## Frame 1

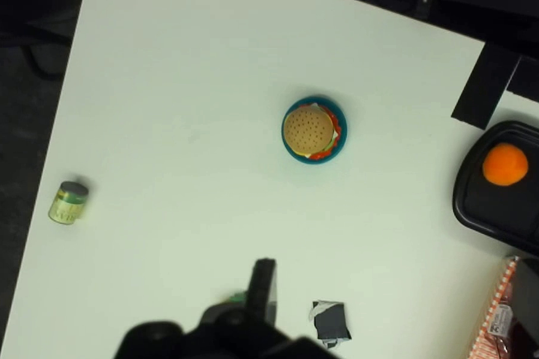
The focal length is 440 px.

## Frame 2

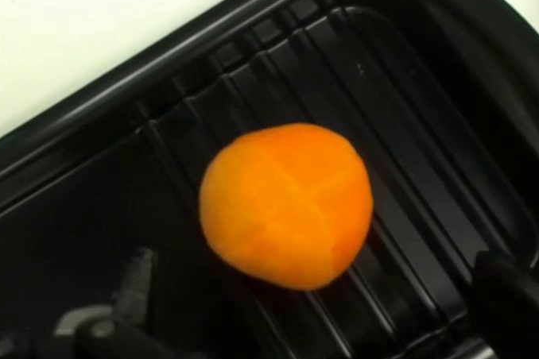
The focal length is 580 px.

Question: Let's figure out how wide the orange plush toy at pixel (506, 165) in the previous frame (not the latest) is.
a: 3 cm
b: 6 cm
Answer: b

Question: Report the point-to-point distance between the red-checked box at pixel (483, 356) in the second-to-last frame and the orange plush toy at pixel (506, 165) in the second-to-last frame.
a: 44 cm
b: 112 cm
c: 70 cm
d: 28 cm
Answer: d

